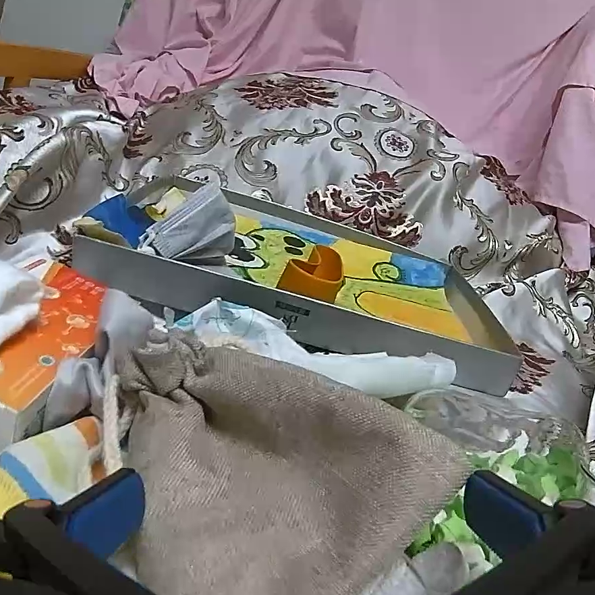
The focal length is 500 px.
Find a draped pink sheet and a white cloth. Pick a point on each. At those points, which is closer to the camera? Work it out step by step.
Draped pink sheet: at (492, 1), depth ~ 86.0 cm
White cloth: at (222, 324), depth ~ 27.9 cm
Depths: 27.9 < 86.0
Closer: white cloth
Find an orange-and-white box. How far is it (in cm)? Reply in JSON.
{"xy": [1, 400], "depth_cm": 16.7}
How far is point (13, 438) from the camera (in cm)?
17.0
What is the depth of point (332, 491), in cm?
15.8
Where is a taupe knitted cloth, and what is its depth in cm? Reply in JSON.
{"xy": [289, 485], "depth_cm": 16.5}
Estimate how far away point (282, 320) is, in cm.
34.9
